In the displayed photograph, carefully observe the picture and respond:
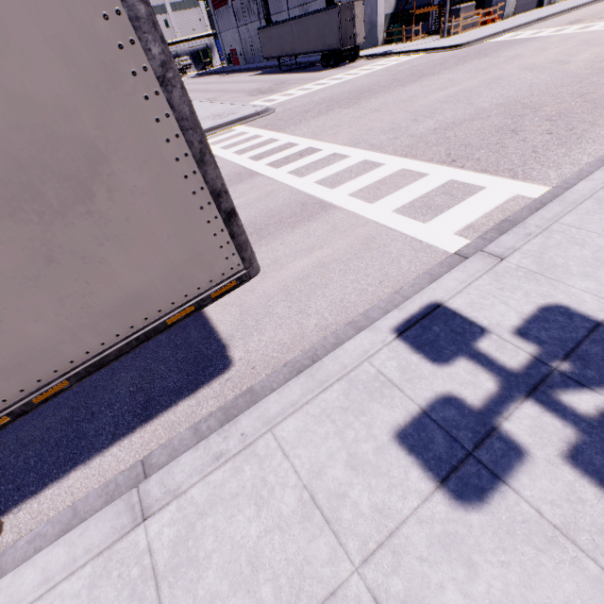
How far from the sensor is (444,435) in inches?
103

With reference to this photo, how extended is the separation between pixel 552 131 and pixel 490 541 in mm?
9713

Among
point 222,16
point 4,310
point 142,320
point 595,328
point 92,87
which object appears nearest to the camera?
point 92,87

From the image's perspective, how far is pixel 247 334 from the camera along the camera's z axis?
4344mm

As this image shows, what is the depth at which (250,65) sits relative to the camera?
4809 cm

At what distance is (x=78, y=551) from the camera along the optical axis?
2455 millimetres

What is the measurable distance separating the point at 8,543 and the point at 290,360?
3213mm

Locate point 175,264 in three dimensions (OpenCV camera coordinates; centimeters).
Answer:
(-100, -29, 239)

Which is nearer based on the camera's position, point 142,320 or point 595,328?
point 142,320

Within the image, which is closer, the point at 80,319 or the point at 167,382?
the point at 80,319

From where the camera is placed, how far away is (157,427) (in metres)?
3.49

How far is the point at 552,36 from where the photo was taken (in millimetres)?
18438

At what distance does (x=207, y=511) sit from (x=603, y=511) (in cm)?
292

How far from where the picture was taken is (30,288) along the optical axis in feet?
6.36

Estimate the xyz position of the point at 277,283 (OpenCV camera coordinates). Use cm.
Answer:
(-41, -31, 510)

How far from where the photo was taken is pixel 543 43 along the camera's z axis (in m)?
17.1

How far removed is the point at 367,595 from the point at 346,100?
716 inches

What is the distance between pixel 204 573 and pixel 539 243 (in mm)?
5332

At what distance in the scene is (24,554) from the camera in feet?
8.89

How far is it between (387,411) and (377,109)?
1368cm

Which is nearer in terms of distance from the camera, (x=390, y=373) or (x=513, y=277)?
(x=390, y=373)

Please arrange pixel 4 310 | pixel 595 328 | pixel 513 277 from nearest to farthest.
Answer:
1. pixel 4 310
2. pixel 595 328
3. pixel 513 277

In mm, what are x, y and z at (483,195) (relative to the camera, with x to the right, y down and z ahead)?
(3612, -2111, 6004)
